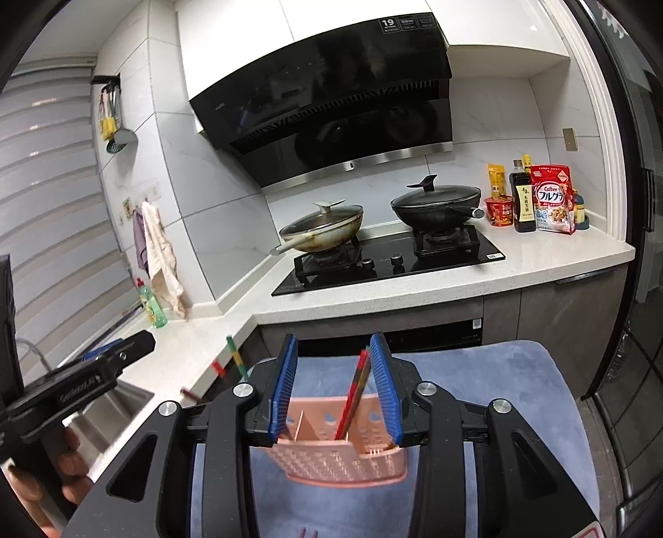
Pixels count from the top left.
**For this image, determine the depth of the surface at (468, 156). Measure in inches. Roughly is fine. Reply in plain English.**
The surface at (468, 156) is at a depth of 37 in.

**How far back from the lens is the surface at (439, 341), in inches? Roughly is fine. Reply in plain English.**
The surface at (439, 341) has a depth from the camera of 27 in.

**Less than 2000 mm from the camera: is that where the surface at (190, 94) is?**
Yes

